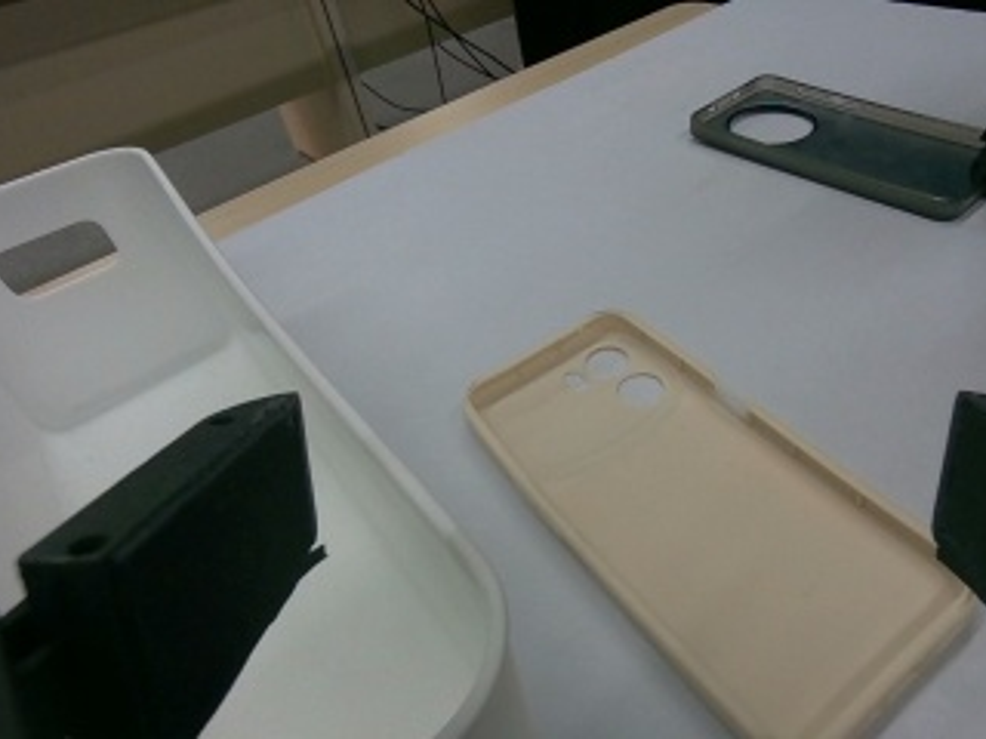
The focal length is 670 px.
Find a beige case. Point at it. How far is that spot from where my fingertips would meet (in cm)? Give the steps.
Where the fingertips would meet: at (630, 408), depth ≈ 11.2 cm
Beige case: at (719, 521), depth ≈ 20.9 cm
Forward = object depth - fingertip depth = 20.9 - 11.2 = 9.7 cm
Right of the fingertips ≈ 3.7 cm
Down from the fingertips ≈ 4.1 cm
Straight-line distance = √(forward² + right² + down²) = √(9.7² + 3.7² + 4.1²) = 11.2 cm
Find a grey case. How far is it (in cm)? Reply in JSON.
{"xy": [842, 140], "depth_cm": 37.4}
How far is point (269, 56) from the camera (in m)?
1.507
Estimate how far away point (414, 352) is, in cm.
29.2
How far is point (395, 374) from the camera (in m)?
0.283
